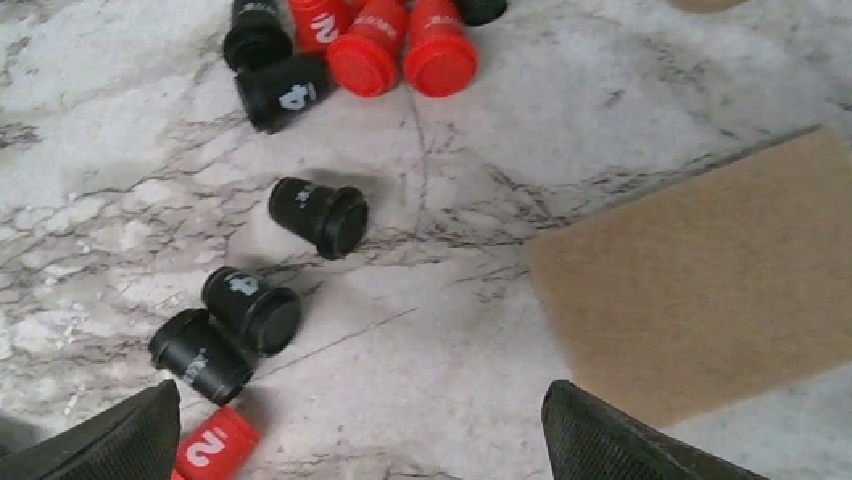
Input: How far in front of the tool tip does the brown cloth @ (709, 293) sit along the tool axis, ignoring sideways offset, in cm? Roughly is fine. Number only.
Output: 11
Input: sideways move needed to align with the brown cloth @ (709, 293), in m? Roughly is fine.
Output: right: 0.16
